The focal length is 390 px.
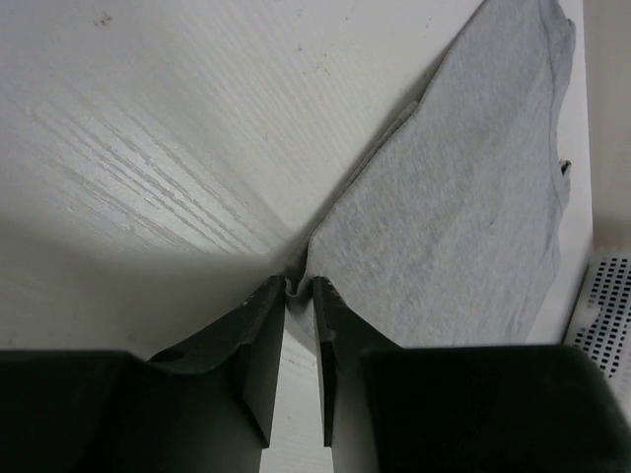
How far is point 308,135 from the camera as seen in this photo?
0.15m

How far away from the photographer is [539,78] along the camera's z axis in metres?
0.31

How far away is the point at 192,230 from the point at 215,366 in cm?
6.7

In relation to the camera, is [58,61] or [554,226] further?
[554,226]

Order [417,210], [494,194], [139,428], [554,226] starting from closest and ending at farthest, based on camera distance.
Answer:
[139,428] → [417,210] → [494,194] → [554,226]

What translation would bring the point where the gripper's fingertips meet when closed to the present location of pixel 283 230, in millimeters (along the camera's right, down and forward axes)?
(-5, -21, 0)

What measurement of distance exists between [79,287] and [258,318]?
5.0cm

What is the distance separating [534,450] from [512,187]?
0.33m

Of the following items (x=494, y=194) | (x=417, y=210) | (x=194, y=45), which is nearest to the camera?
(x=194, y=45)

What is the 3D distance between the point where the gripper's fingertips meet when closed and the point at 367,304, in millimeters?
62

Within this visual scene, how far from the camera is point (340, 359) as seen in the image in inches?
2.81

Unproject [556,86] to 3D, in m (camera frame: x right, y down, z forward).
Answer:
(0.221, -0.138, 0.338)

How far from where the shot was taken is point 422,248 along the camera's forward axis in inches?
9.06

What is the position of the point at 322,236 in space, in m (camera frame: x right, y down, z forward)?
(0.006, -0.002, 0.164)

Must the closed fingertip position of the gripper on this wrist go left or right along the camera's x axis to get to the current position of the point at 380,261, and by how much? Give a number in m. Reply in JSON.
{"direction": "right", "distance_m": 0.042}

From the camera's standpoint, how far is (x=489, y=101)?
25.7 cm

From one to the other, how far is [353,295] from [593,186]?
606 mm

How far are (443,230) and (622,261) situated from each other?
59.5 centimetres

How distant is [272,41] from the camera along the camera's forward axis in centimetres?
13.0

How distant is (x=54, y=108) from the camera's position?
0.09 meters

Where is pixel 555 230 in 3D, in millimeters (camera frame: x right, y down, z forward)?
(287, -14, 442)

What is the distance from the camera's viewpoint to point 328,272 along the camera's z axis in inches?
6.75

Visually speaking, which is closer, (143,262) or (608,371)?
(143,262)

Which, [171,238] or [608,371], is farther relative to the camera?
[608,371]

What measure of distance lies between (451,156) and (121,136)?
0.625 feet

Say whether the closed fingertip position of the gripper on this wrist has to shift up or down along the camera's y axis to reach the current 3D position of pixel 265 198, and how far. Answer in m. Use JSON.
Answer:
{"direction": "up", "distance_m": 0.032}

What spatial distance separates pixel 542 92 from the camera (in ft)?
1.05
